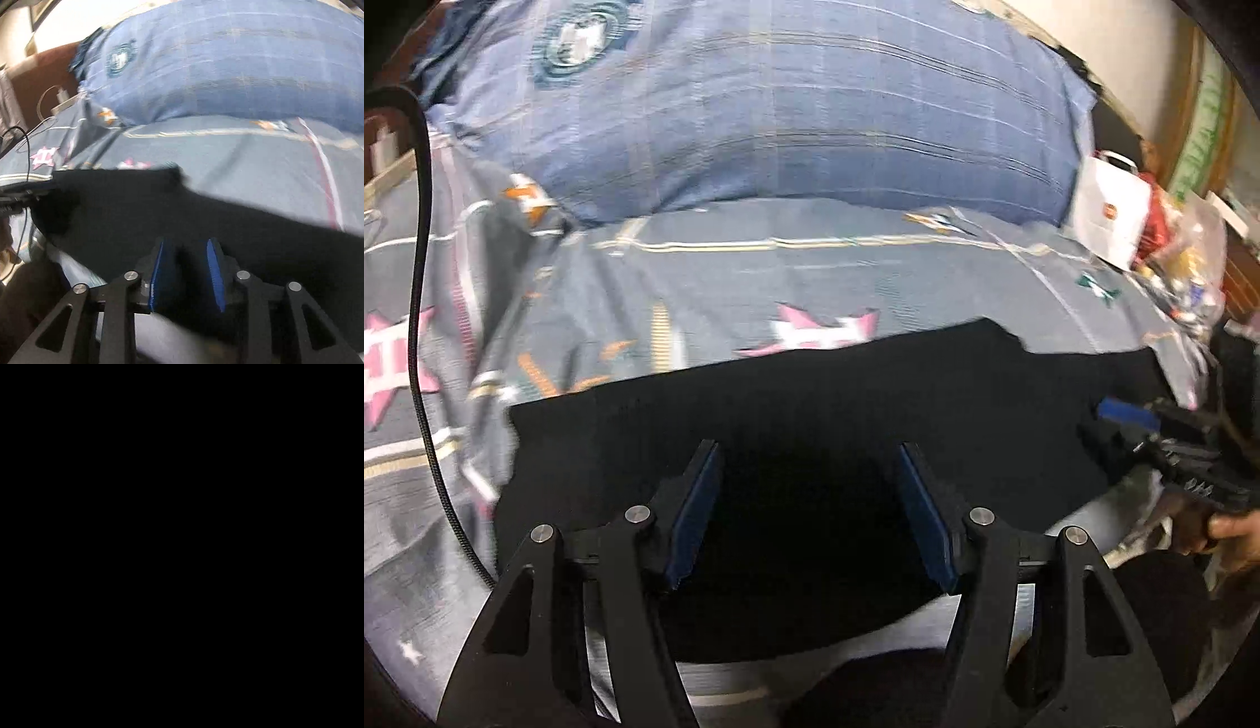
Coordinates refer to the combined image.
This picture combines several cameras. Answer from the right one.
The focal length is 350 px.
(1) Would the black pants at pixel x=812, y=413 be farther from the viewpoint than the spot at x=806, y=143?
Solution: No.
(2) Between the spot at x=806, y=143 and the black pants at pixel x=812, y=413, how far is it? (Unit: m) Use a full sentence.
Solution: The direct distance between the black pants at pixel x=812, y=413 and the spot at x=806, y=143 works out to 0.379 meters.
(3) At what distance from the camera does the star-patterned bedsheet at pixel x=712, y=279 appear? (Unit: m) Use a full sentence.
Solution: The star-patterned bedsheet at pixel x=712, y=279 lies at roughly 0.257 meters from the camera.
